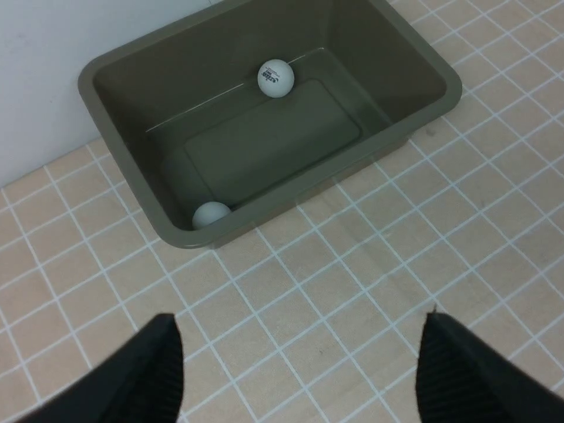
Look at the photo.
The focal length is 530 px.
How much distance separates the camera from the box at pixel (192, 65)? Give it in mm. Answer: 555 mm
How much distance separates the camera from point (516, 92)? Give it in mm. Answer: 617 mm
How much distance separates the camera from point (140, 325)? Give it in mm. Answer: 476 mm
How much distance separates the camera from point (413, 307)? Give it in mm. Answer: 486 mm
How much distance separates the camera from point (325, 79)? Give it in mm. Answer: 617 mm
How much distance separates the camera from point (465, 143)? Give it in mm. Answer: 579 mm
